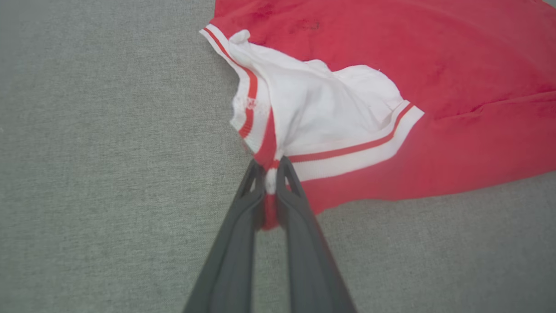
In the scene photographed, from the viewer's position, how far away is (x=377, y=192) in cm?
16.4

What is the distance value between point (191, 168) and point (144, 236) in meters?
0.054

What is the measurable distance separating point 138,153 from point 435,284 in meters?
0.240

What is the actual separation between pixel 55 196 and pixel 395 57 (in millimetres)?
302

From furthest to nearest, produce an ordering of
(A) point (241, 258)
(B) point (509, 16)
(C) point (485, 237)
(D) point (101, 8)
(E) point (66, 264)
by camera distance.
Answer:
(B) point (509, 16) > (D) point (101, 8) > (C) point (485, 237) > (E) point (66, 264) > (A) point (241, 258)

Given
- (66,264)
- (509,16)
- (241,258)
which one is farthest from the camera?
(509,16)

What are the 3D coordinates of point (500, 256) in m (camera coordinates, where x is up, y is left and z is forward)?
(-0.081, -0.178, 0.171)

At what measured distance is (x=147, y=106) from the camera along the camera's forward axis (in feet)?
0.577

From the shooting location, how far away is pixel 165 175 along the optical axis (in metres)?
0.162

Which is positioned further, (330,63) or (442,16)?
(442,16)

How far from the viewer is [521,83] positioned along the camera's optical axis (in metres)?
0.207

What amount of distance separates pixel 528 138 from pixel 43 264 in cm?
39.6

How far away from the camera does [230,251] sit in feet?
0.205

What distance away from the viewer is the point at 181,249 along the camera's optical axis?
0.494 ft

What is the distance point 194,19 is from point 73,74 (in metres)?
0.117

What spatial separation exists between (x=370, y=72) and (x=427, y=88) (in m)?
0.059

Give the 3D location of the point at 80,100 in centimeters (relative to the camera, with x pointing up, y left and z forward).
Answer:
(4.5, 16.1, 17.5)

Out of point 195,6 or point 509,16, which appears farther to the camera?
point 509,16

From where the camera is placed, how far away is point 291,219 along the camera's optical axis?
0.233ft

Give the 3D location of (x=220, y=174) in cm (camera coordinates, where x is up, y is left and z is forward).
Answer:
(-1.3, 4.1, 16.4)

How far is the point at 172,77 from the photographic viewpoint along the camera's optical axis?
0.608 ft

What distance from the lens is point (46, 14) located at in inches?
8.11

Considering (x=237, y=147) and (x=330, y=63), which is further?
(x=330, y=63)
